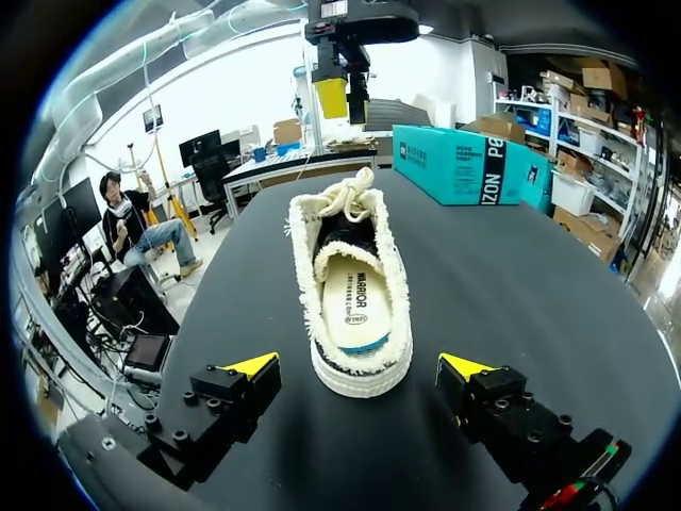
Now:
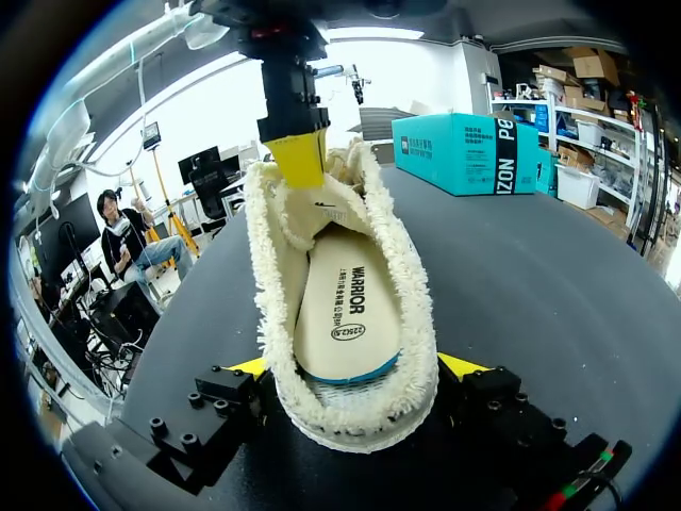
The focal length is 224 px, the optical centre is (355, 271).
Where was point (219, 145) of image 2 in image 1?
[221, 128]
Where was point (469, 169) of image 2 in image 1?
[457, 183]
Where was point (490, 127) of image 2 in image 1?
[480, 146]
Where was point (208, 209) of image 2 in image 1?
[207, 192]
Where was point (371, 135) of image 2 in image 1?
[375, 126]
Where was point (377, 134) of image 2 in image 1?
[379, 125]
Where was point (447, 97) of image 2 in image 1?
[451, 93]
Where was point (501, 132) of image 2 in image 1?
[491, 150]
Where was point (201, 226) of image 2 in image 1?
[199, 208]
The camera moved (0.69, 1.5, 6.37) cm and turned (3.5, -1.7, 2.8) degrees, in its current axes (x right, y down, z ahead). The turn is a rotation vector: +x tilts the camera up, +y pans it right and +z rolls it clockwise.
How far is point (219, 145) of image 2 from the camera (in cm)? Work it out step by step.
Match in image 1: (221, 128)
Lens distortion: too large to triangulate
Estimated depth ~ 234.6 cm
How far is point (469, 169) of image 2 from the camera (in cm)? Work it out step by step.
Match in image 1: (457, 183)
Lens distortion: too large to triangulate
Estimated depth ~ 31.3 cm
